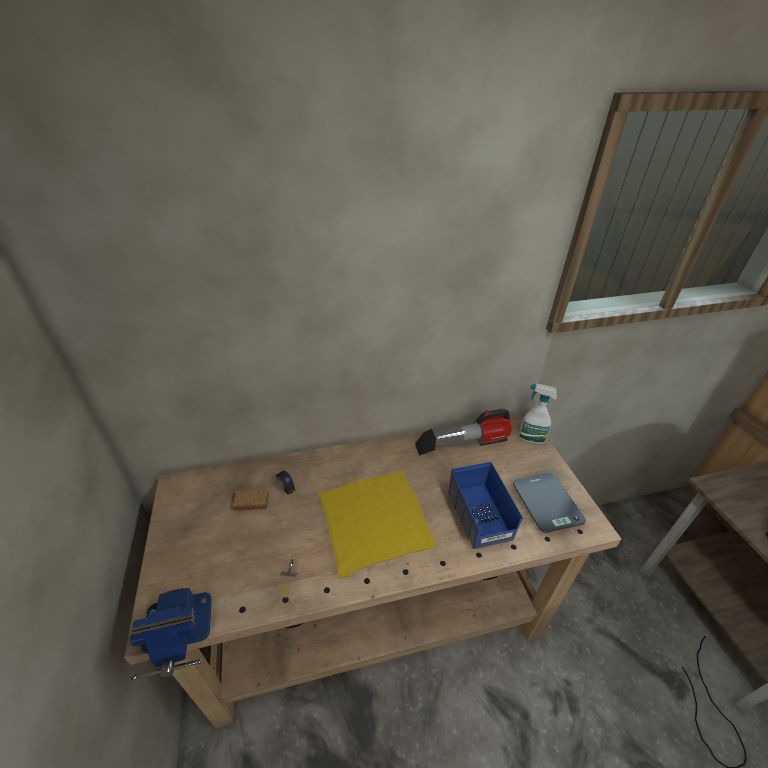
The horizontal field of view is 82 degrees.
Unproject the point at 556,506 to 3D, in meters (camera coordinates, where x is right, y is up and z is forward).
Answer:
(0.592, -0.420, 1.504)

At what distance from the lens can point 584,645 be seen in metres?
1.992

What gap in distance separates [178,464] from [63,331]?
607 millimetres

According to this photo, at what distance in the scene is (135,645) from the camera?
107.2 cm

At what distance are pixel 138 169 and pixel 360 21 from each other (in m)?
0.594

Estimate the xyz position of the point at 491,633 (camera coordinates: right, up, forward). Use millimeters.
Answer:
(496, -1152, 2025)

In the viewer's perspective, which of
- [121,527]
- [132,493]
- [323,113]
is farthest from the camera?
[132,493]

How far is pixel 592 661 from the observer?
1.942m

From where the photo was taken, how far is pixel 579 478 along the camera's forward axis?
234.3cm

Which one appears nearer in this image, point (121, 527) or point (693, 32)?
point (693, 32)

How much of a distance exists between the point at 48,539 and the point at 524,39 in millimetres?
1655

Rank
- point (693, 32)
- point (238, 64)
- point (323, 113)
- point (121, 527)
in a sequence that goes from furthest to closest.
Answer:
point (121, 527) > point (693, 32) > point (323, 113) > point (238, 64)

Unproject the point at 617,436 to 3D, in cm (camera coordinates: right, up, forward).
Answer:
(116.1, -26.1, 218.0)

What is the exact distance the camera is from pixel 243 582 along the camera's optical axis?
130.2 cm

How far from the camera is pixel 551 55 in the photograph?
107.1 cm

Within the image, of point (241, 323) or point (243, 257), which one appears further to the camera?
point (241, 323)

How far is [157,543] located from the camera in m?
1.395

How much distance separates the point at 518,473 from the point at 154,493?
1.375 metres

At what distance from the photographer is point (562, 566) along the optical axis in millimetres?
1615

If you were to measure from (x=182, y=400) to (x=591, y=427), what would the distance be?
1.772m

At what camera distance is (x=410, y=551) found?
1.381 m

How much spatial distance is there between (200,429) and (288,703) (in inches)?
47.83

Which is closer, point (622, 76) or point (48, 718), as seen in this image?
point (48, 718)
